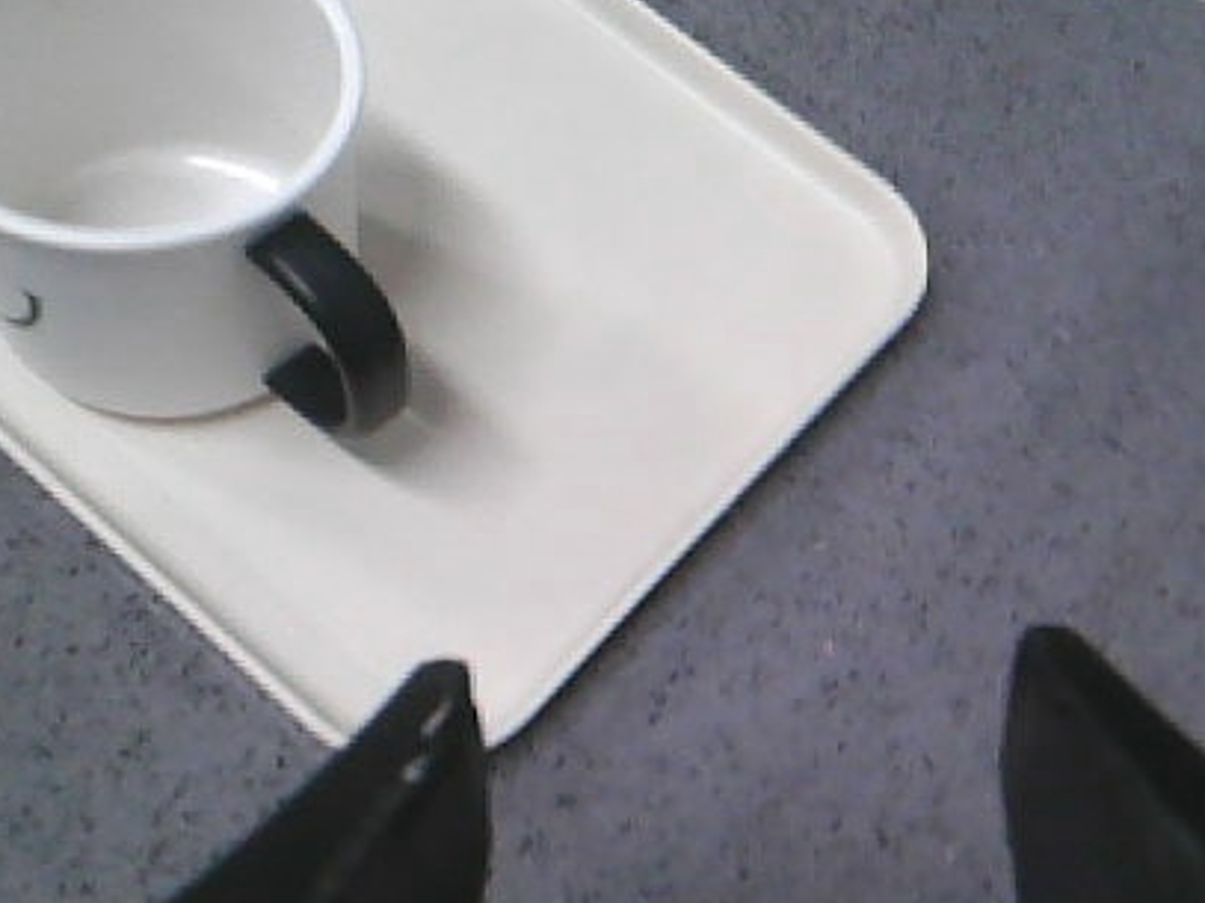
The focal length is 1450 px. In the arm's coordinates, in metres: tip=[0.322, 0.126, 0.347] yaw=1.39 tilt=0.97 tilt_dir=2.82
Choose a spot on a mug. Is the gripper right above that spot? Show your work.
Mug: at (116, 152)
Where the gripper would land: below the image
Gap right in the image ≈ -0.130 m
Gap up in the image ≈ 0.220 m
Image right, in the arm's axes = (cos(yaw), sin(yaw)) = (cos(1.39), sin(1.39)) = (0.180, 0.984)
Image up, in the arm's axes = (-sin(yaw), cos(yaw)) = (-0.984, 0.180)
Move = gap right × image right + gap up × image up = -0.130 × (0.180, 0.984) + 0.220 × (-0.984, 0.180) = (-0.240, -0.088) m
Goal = tip + move = (0.322, 0.126) + (-0.240, -0.088) = (0.082, 0.038) m
Length of the move = √((-0.240)² + (-0.088)²) = 0.256 m
Lined up (within 0.02 m)? 0.256 ≥ 0.02, so no
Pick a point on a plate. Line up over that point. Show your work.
Plate: at (688, 244)
Where the gripper would land: below the image
Gap right in the image ≈ 0.022 m
Gap up in the image ≈ 0.220 m
Image right, in the arm's axes = (cos(yaw), sin(yaw)) = (cos(1.39), sin(1.39)) = (0.180, 0.984)
Image up, in the arm's axes = (-sin(yaw), cos(yaw)) = (-0.984, 0.180)
Move = gap right × image right + gap up × image up = 0.022 × (0.180, 0.984) + 0.220 × (-0.984, 0.180) = (-0.213, 0.061) m
Goal = tip + move = (0.322, 0.126) + (-0.213, 0.061) = (0.109, 0.187) m
Length of the move = √((-0.213)² + 0.061²) = 0.222 m
Already lined up (within 0.02 m)? 0.222 ≥ 0.02, so no
